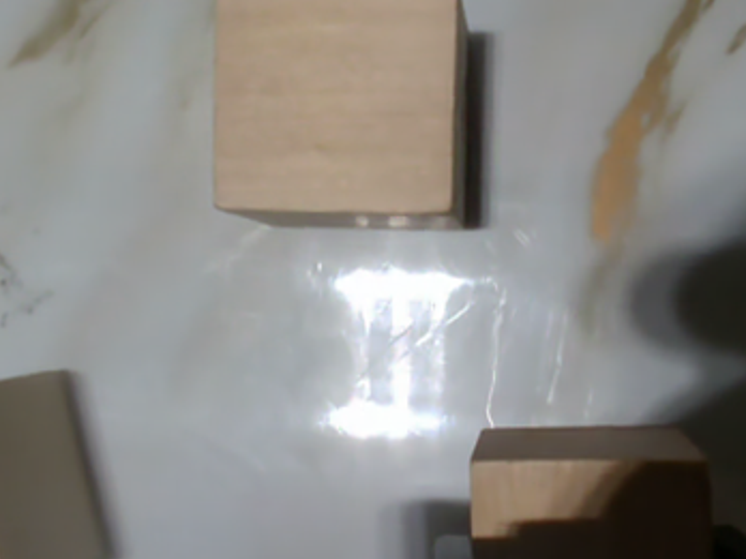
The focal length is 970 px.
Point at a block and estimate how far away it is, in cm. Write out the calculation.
Pixel: (337, 125)
Edges: (215, 101), (461, 101)
Apparent size = 461 - 215 = 246 px
Actual size: about 5.1 cm
Distance = focal length * actual size / apparent size = 970 * 5.1 / 246 = 20.1 cm
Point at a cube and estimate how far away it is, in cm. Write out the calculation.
Pixel: (590, 508)
Edges: (472, 525), (710, 525)
Apparent size = 710 - 472 = 238 px
Actual size: about 4.6 cm
Distance = focal length * actual size / apparent size = 970 * 4.6 / 238 = 18.7 cm
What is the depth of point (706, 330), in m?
0.24
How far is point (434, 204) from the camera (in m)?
0.20
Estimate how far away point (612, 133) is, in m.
0.24
